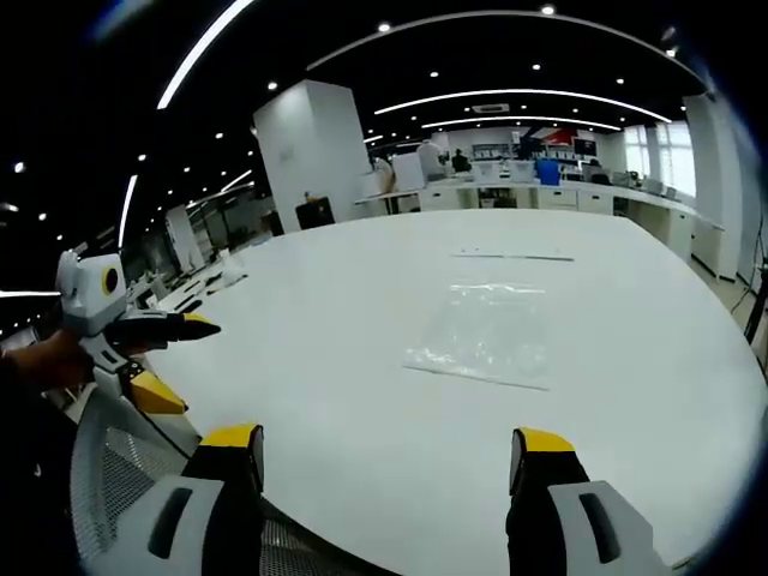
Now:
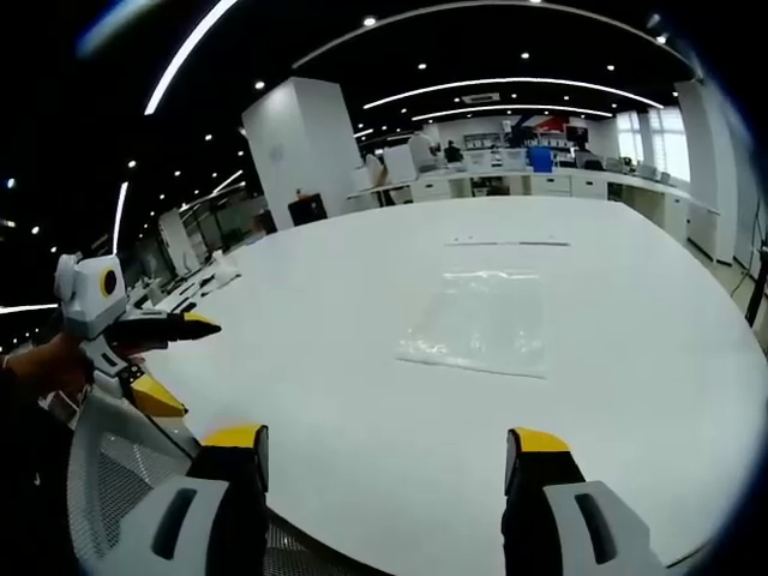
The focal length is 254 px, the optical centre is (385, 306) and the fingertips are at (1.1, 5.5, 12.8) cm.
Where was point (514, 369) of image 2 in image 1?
[518, 380]
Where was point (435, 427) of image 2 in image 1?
[439, 434]
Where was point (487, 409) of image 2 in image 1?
[491, 419]
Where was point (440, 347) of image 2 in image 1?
[446, 357]
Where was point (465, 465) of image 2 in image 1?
[468, 471]
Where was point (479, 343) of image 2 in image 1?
[485, 354]
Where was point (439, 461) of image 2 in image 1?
[443, 467]
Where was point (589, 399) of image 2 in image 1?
[590, 410]
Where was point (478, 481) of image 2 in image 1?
[481, 488]
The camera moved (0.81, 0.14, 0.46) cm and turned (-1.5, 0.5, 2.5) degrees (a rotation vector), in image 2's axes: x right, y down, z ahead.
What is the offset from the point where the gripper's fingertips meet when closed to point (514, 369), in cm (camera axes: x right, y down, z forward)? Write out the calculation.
Match in image 1: (518, 380)
Lens distortion: too large to triangulate
Depth by eye ≈ 23.1 cm
Right of the camera ≈ 13.2 cm
Down from the camera ≈ 6.4 cm
From the fingertips = (right, down, depth) - fingertips = (13.2, 6.4, 23.1) - (1.1, 5.5, 12.8) = (12.1, 0.9, 10.3) cm
Is that point where the fingertips would close? no
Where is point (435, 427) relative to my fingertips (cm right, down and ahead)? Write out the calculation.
Match in image 1: (439, 434)
Lens distortion: too large to triangulate
Depth by eye ≈ 20.2 cm
Right of the camera ≈ 4.4 cm
Down from the camera ≈ 10.6 cm
From the fingertips = (right, down, depth) - fingertips = (4.4, 10.6, 20.2) - (1.1, 5.5, 12.8) = (3.3, 5.1, 7.4) cm
Is that point where the fingertips would close? no
